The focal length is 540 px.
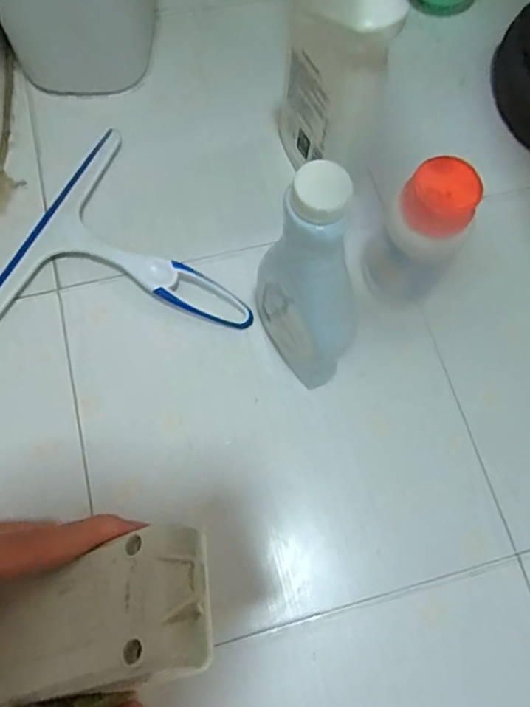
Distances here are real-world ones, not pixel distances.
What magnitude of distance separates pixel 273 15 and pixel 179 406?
1.411ft

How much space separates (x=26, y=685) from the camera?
0.215 meters

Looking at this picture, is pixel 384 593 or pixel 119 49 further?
pixel 119 49

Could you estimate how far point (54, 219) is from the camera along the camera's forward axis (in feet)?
1.590

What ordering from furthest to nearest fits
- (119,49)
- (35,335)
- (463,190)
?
(119,49)
(35,335)
(463,190)

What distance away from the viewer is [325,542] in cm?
40.9

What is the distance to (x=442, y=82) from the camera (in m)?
0.580

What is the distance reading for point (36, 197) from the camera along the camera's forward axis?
50.3 cm

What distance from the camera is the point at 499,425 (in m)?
0.450

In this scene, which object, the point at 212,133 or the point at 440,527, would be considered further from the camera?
the point at 212,133

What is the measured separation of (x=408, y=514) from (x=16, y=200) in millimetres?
441

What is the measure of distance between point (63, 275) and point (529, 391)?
16.27 inches

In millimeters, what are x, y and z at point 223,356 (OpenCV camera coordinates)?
(-35, 2, 452)

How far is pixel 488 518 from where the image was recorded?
421mm

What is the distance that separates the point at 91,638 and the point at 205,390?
0.243 meters

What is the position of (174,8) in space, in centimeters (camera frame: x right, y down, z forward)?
(-10.0, -38.2, 60.0)

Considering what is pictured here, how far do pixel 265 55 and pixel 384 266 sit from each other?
10.76 inches

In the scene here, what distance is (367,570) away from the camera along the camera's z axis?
0.402m

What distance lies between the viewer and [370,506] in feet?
1.385

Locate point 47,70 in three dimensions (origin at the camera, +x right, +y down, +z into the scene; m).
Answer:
(-0.209, -0.272, 0.520)

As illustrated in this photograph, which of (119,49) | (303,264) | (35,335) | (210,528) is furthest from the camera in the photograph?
(119,49)

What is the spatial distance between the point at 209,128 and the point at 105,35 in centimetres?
12.0

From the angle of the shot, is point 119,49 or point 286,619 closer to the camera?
point 286,619
